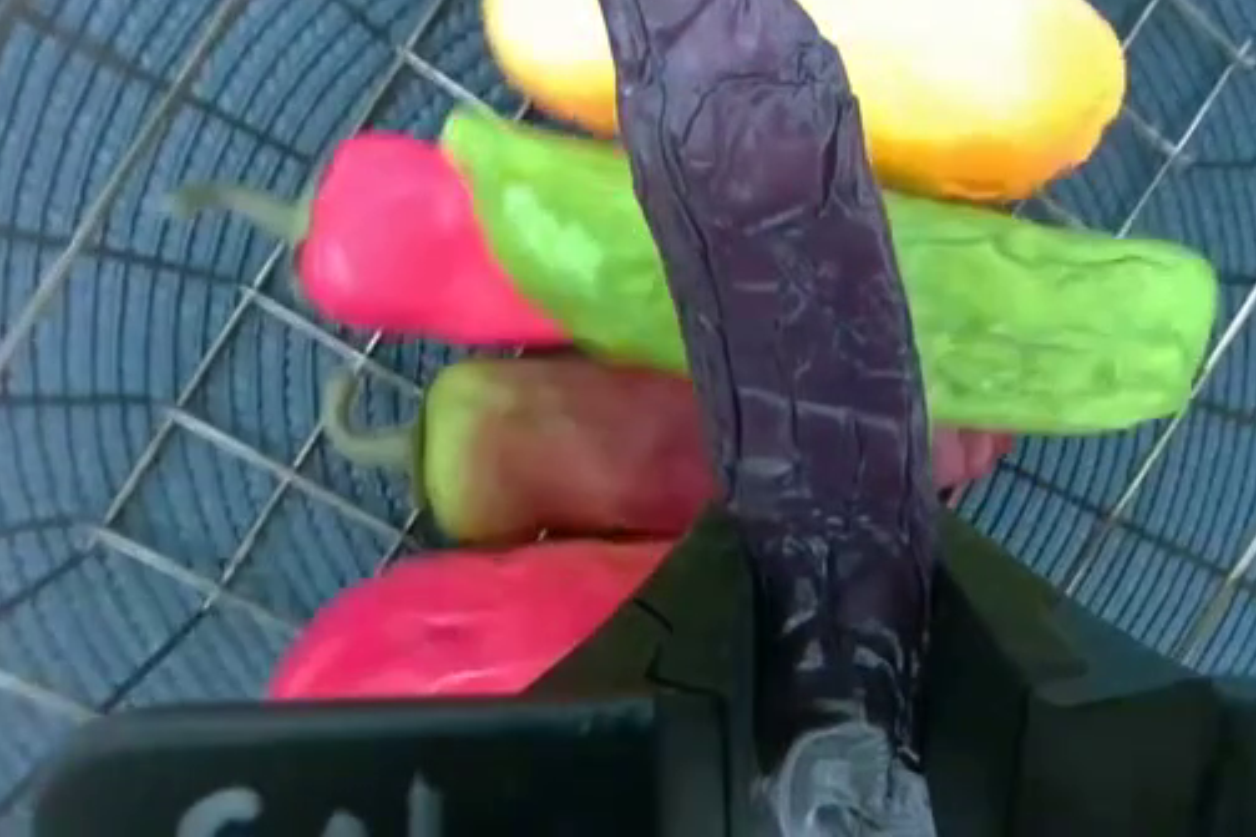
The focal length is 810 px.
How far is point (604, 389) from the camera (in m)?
0.150
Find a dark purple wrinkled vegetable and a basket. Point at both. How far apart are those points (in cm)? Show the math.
Dark purple wrinkled vegetable: at (741, 113), depth: about 7.9 cm
Basket: at (160, 521), depth: about 16.9 cm
Offset in the image plane: about 13.4 cm
Depth offset = 16.9 - 7.9 = 9.0 cm
Total distance = sqrt(offset in the image plane^2 + depth offset^2) = sqrt(13.4^2 + 9.0^2) = 16.1 cm
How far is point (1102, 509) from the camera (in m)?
0.209
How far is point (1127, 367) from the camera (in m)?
0.147
